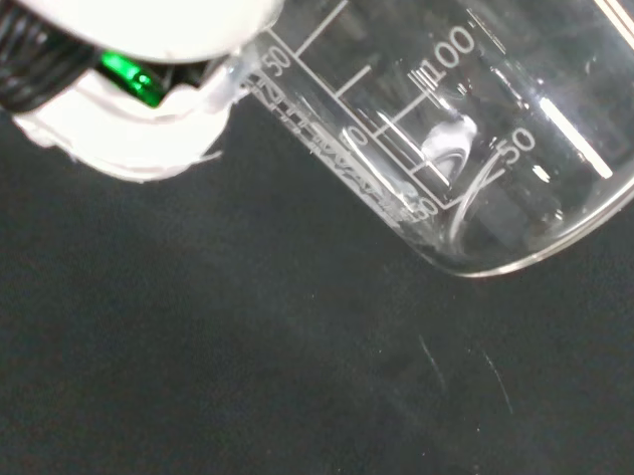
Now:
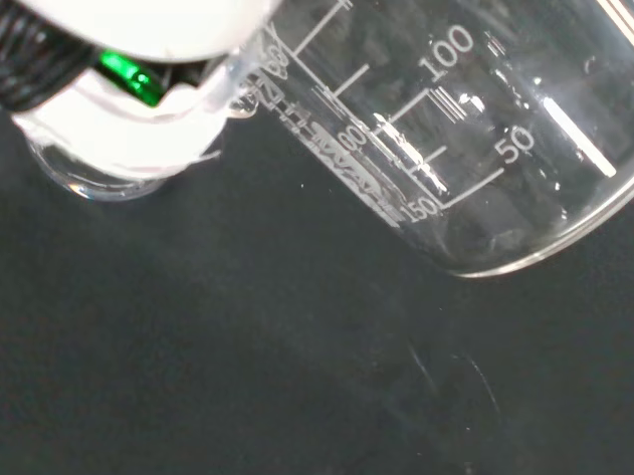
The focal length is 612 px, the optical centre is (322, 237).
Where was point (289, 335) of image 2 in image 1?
[288, 316]
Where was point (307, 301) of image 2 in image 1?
[309, 280]
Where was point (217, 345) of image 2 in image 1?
[207, 322]
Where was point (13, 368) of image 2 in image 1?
out of view
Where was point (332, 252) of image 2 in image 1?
[338, 228]
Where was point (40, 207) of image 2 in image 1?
[16, 155]
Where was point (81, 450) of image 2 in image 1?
[48, 429]
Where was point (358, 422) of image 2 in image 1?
[358, 415]
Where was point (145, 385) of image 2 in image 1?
[124, 360]
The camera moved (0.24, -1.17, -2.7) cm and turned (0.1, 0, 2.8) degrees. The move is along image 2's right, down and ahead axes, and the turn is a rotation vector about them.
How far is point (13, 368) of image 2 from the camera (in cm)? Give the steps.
Same point in image 1: out of view, so can't triangulate
Estimated depth ≈ 23.0 cm
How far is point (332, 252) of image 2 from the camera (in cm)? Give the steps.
Same point in image 1: (338, 228)
Lens distortion: small
Without the rotation = (338, 228) rotated by (-0.1, 0, -2.8) degrees = (338, 228)
Disparity in y = 228 - 252 = -24 px
Pixels from centre = 228 - 237 = -9 px
Depth = (focal length · move down - pixels from centre · move ahead) / disparity = (612 · (-1.17) - (-9) · (-2.7)) / (-24) = (-716.04 - 24.3) / (-24) = -740.34 / (-24) = 30.8 cm
